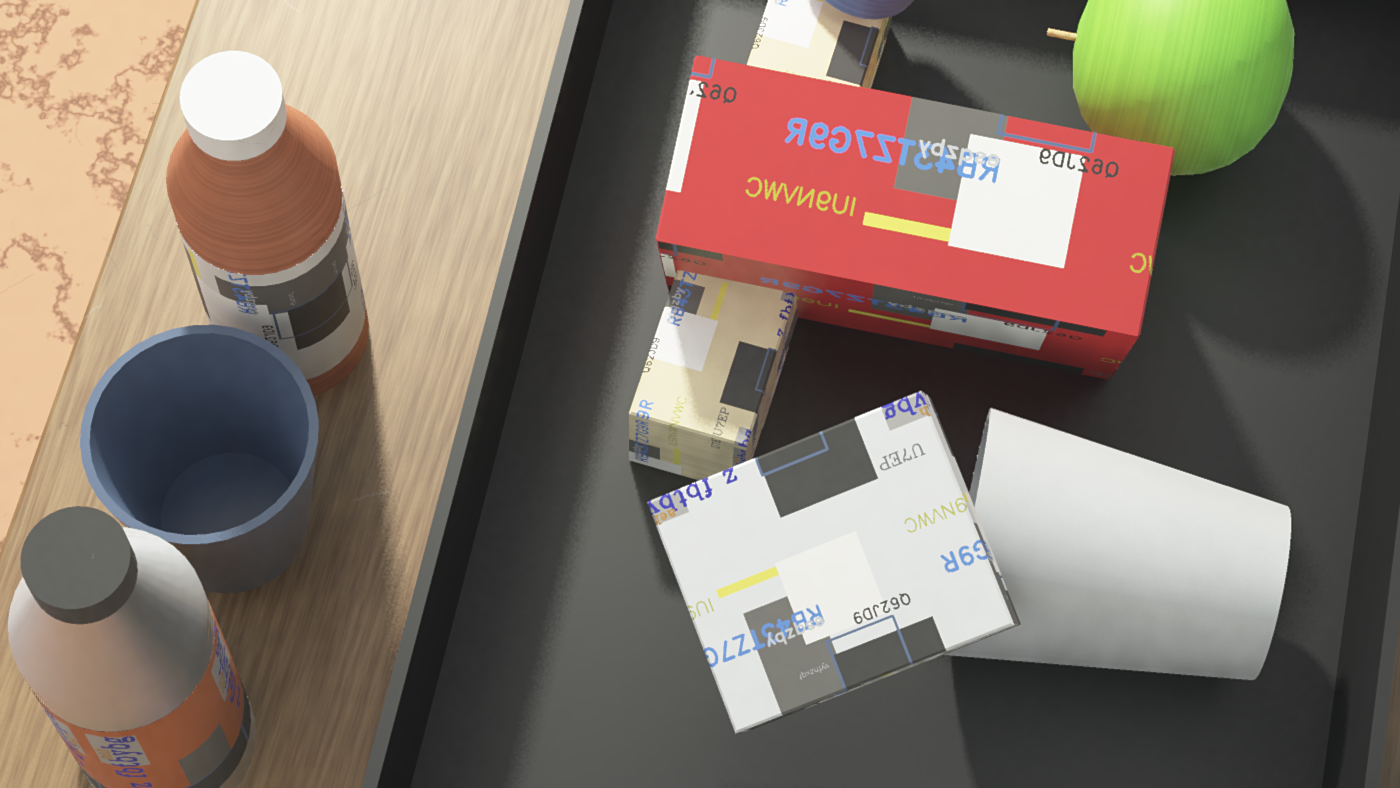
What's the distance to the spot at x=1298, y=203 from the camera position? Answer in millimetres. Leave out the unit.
1045

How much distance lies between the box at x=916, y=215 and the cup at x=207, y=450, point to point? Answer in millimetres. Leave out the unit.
254

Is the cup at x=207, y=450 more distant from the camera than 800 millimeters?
yes

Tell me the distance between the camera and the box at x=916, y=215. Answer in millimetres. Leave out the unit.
940

